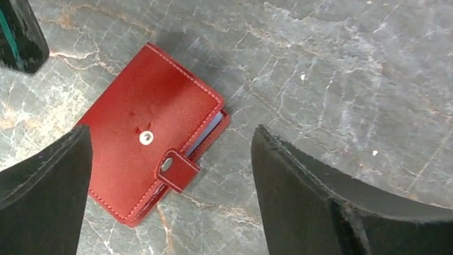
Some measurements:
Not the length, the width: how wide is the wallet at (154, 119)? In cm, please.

about 10.2cm

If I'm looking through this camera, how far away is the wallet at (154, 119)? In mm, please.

about 250mm

